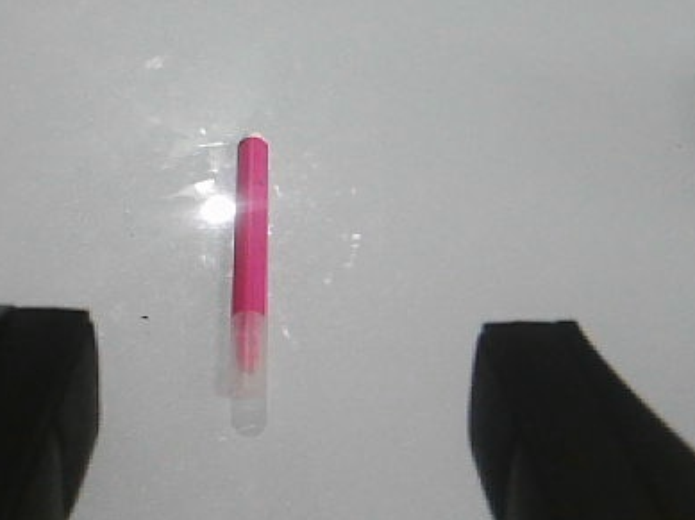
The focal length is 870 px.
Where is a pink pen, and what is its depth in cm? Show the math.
Pixel: (251, 220)
Edge pixels: (249, 136), (249, 433)
Size in the image = 433 − 136 = 297 px
Actual size ≈ 14.2 cm
Distance from the camera = focal length × actual size ÷ size in the image = 870 × 14.2 ÷ 297 = 41.6 cm
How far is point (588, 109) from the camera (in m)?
0.46
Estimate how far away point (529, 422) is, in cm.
9.1
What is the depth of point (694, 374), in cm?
38.7
